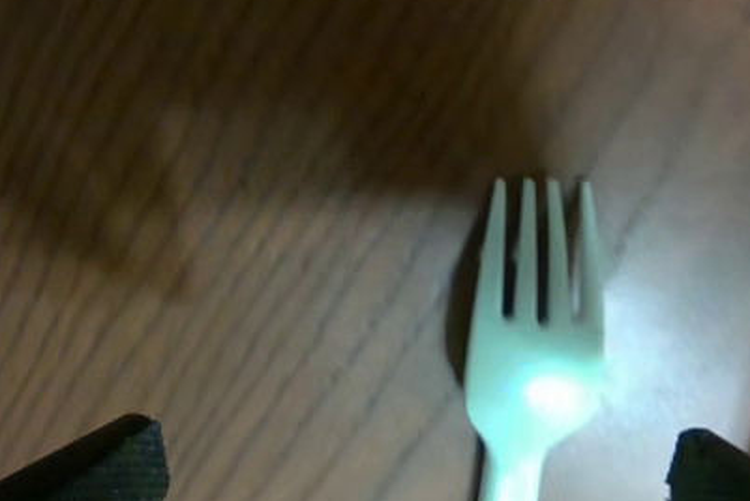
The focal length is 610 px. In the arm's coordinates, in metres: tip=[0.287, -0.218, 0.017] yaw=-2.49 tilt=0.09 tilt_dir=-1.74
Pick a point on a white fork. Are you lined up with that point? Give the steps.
White fork: at (537, 370)
Spot straight below the gripper: (402, 367)
Offset right in the picture ≈ 0.023 m
Offset up in the picture ≈ 0.007 m
Picture right, in the arm's axes = (cos(yaw), sin(yaw)) = (cos(-2.49), sin(-2.49)) = (-0.795, -0.606)
Picture up, in the arm's axes = (-sin(yaw), cos(yaw)) = (0.606, -0.795)
Move = offset right × picture right + offset up × picture up = 0.023 × (-0.795, -0.606) + 0.007 × (0.606, -0.795) = (-0.014, -0.020) m
Goal = tip + move = (0.287, -0.218) + (-0.014, -0.020) = (0.273, -0.238) m
Length of the move = √((-0.014)² + (-0.020)²) = 0.024 m
Lined up (within 0.02 m)? 0.024 ≥ 0.02, so no
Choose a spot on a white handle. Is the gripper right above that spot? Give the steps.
White handle: at (507, 500)
Spot straight below the gripper: (402, 367)
Offset right in the picture ≈ 0.022 m
Offset up in the picture ≈ -0.031 m
Picture right, in the arm's axes = (cos(yaw), sin(yaw)) = (cos(-2.49), sin(-2.49)) = (-0.795, -0.606)
Picture up, in the arm's axes = (-sin(yaw), cos(yaw)) = (0.606, -0.795)
Move = offset right × picture right + offset up × picture up = 0.022 × (-0.795, -0.606) + (-0.031) × (0.606, -0.795) = (-0.036, 0.011) m
Goal = tip + move = (0.287, -0.218) + (-0.036, 0.011) = (0.251, -0.207) m
Length of the move = √((-0.036)² + 0.011²) = 0.038 m
Lined up (within 0.02 m)? 0.038 ≥ 0.02, so no
